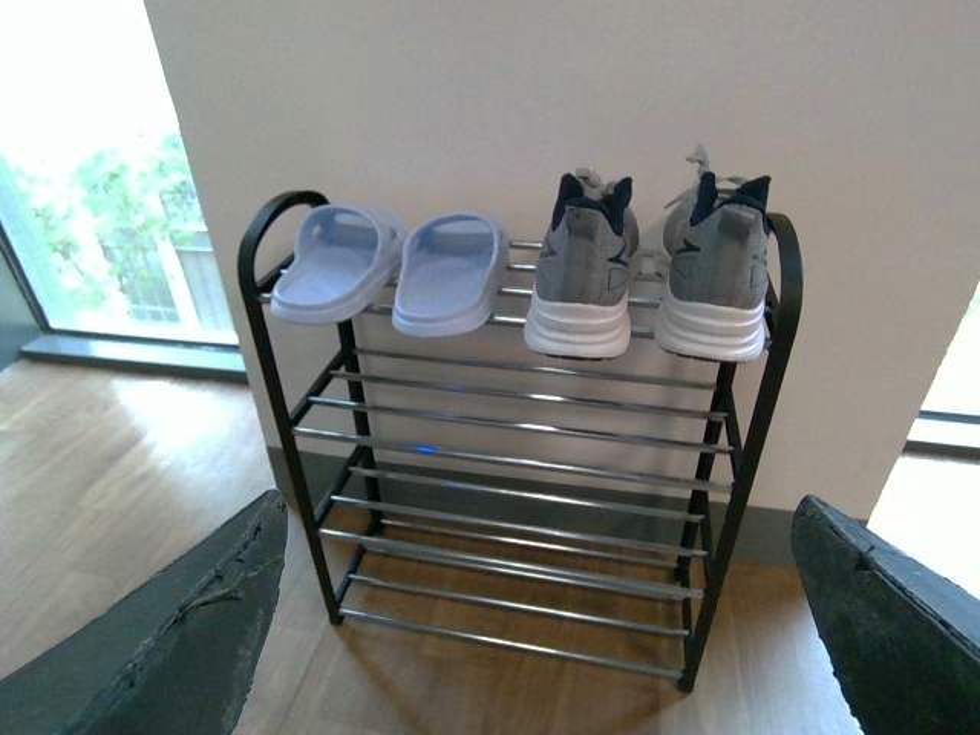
Prompt: Along the tool's pointing axis, how far past the tip is the whole rack at <789, 305>?
Response: 12.6 inches.

Prompt: I need to line up with the whole rack at <789, 305>. How far sideways?
Response: Right: 7.9 inches.

